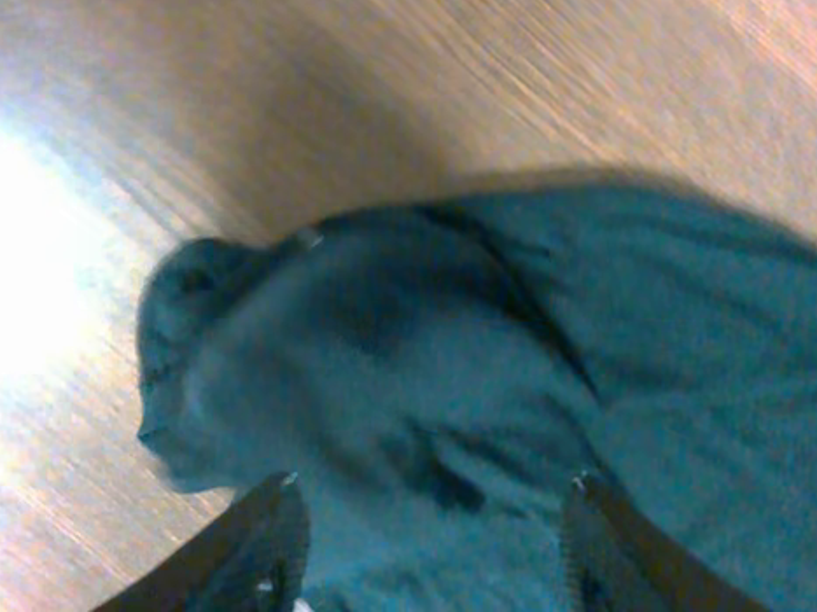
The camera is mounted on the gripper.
**Left or right: which way must the jaws travel to line up with the cloth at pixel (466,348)? Tell me briefly.**
right

**how far till the fingertips are even with the cloth
Tell me briefly.**
About 18.8 cm.

